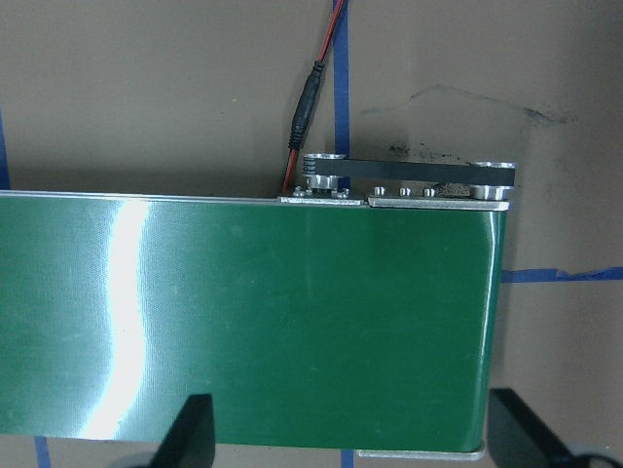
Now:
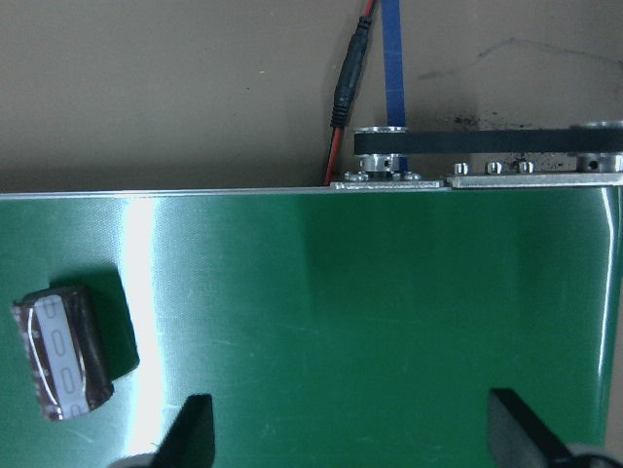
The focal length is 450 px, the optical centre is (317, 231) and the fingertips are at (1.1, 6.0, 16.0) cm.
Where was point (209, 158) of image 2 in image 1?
[189, 168]
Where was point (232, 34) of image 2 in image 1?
[210, 68]
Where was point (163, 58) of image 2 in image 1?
[153, 83]
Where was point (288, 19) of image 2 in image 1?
[257, 59]
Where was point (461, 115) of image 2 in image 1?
[395, 144]
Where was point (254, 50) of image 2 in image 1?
[228, 82]
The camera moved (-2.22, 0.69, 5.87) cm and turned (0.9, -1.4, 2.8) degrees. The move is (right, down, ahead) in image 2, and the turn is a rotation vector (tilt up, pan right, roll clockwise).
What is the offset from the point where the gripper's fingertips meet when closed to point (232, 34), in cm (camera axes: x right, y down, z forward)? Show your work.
Match in image 1: (210, 68)
Lens distortion: small
With the camera's turn undone = (210, 68) rotated by (-0.9, 1.4, -2.8) degrees = (215, 82)
Shift in y = 82 − 34 = 48 px
Pixels from centre = 82 − 231 = -149 px
Depth = (focal length × move down − pixels from centre × move ahead) / shift = (450 × 0.69 − (-149) × 5.87) / 48 = (310.5 − (-874.63)) / 48 = 1185.13 / 48 = 24.7 cm
Right of the camera = (x − centre x) × depth / focal length = (232 − 317) × 24.7 / 450 = -4.7 cm
Down from the camera = (y − centre y) × depth / focal length = (34 − 231) × 24.7 / 450 = -10.8 cm
Offset = (right, down, depth) − fingertips = (-4.7, -10.8, 24.7) − (1.1, 6.0, 16.0) = (-5.8, -16.8, 8.7) cm
Would closing now pinch that exact spot? no
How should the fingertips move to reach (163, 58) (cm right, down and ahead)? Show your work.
Match in image 1: (153, 83)
Lens distortion: small
With the camera's turn undone = (153, 83) rotated by (-0.9, 1.4, -2.8) degrees = (159, 100)
Shift in y = 100 − 58 = 42 px
Pixels from centre = 100 − 231 = -131 px
Depth = (focal length × move down − pixels from centre × move ahead) / shift = (450 × 0.69 − (-131) × 5.87) / 42 = (310.5 − (-768.97)) / 42 = 1079.47 / 42 = 25.7 cm
Right of the camera = (x − centre x) × depth / focal length = (163 − 317) × 25.7 / 450 = -8.8 cm
Down from the camera = (y − centre y) × depth / focal length = (58 − 231) × 25.7 / 450 = -9.9 cm
Offset = (right, down, depth) − fingertips = (-8.8, -9.9, 25.7) − (1.1, 6.0, 16.0) = (-9.9, -15.9, 9.7) cm
Would closing now pinch that exact spot? no
